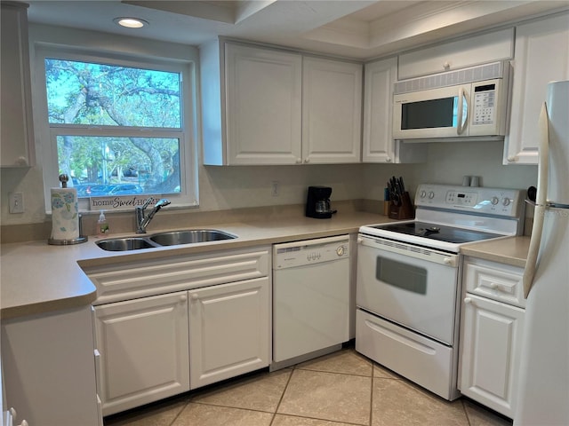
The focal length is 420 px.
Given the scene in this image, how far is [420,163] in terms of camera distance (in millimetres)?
3188

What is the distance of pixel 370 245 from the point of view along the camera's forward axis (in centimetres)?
274

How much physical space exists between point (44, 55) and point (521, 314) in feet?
9.54

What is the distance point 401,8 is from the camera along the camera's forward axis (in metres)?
2.60

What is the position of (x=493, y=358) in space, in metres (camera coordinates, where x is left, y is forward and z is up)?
(-1.08, 2.14, -0.75)

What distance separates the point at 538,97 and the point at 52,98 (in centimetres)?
272

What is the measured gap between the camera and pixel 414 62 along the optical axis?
2814 mm

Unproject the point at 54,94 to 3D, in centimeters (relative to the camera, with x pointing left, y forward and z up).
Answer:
(135, 245, 70)

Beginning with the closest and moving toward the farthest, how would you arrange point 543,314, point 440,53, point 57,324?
point 57,324 < point 543,314 < point 440,53

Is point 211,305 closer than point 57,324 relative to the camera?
No

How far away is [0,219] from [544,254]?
269 cm

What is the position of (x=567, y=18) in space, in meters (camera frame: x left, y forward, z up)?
(-1.40, 2.06, 0.96)

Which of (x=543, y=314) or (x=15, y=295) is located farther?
(x=543, y=314)

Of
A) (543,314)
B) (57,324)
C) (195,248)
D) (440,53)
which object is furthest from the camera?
(440,53)

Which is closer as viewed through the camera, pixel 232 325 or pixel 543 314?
pixel 543 314

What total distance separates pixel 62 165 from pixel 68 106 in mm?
354

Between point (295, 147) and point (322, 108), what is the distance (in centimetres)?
37

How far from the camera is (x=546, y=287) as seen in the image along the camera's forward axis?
1706 mm

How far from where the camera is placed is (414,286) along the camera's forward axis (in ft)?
8.11

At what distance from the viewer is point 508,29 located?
2289mm

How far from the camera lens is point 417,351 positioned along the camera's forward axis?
8.14ft

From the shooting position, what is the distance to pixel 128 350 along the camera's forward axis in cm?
212

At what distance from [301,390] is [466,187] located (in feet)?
5.54
